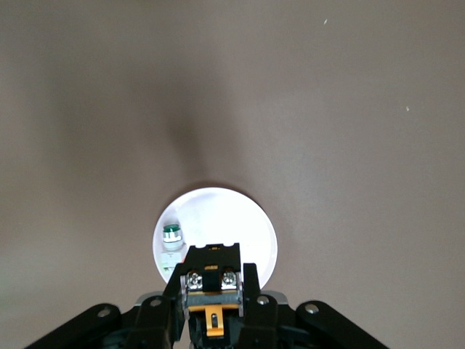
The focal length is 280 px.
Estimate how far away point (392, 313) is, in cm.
43.0
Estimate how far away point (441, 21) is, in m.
0.38
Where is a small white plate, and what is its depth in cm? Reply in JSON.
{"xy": [212, 214], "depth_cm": 42.3}
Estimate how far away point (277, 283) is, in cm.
43.4
